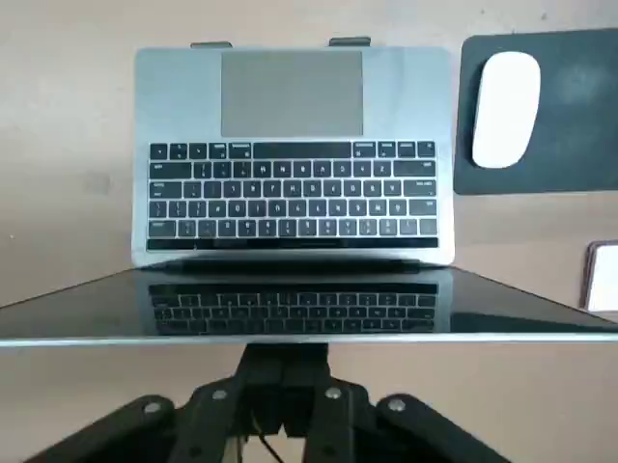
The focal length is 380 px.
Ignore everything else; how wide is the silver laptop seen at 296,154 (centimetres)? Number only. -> 19.9
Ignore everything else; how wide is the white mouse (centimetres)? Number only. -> 6.0
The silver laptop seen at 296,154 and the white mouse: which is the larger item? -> silver laptop
